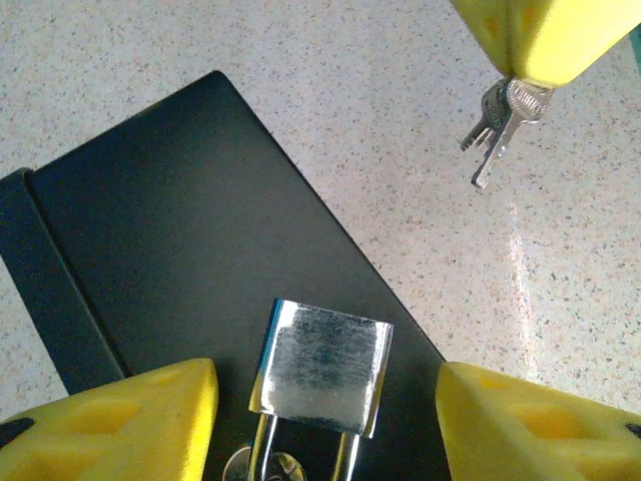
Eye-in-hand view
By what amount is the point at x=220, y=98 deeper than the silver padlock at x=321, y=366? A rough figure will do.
4cm
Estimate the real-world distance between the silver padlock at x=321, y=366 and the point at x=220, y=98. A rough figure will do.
9cm
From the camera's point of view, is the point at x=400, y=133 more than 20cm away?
Yes
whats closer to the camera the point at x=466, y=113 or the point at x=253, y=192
The point at x=253, y=192
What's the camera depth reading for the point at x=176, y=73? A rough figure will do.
34cm
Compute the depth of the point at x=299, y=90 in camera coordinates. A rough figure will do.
33cm
